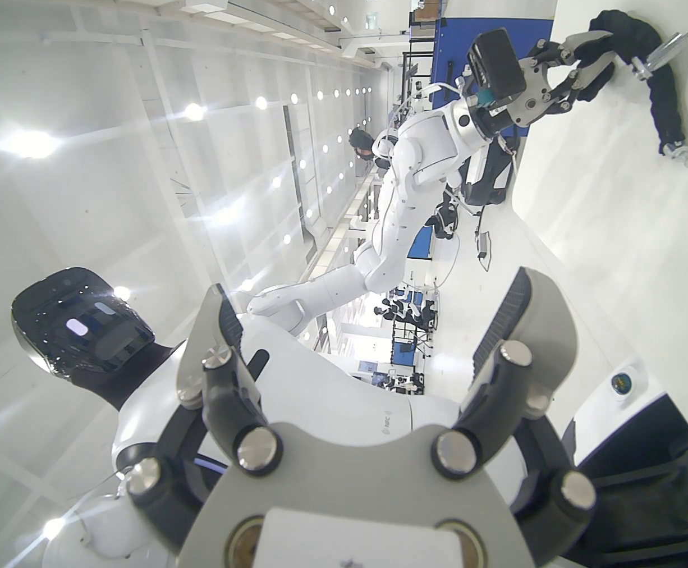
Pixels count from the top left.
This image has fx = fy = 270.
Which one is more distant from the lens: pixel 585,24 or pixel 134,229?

Pixel 134,229.

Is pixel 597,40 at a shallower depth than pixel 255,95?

Yes.

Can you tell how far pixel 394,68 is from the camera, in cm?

579 centimetres.

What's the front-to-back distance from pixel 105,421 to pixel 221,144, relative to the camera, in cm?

87 centimetres.

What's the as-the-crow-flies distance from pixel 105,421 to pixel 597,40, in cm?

435 centimetres.

